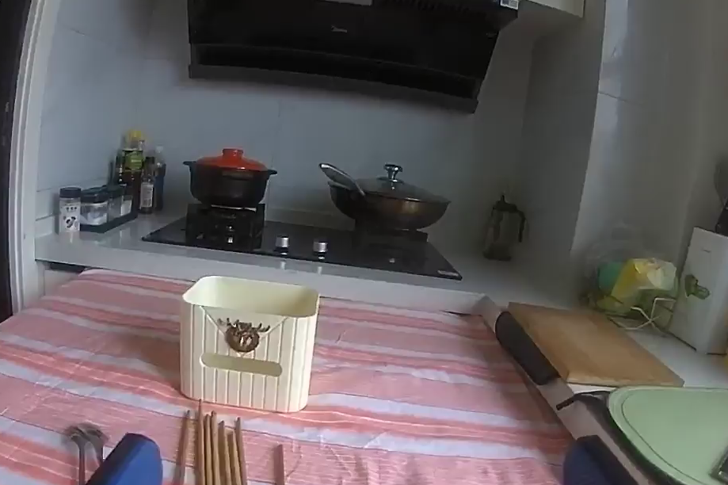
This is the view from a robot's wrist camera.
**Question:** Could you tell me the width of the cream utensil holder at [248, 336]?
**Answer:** I'd estimate 15.6 centimetres.

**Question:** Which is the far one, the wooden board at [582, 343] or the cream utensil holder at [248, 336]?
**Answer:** The wooden board sits farther back.

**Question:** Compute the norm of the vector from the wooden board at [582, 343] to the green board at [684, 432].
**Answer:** Roughly 27.3 centimetres.

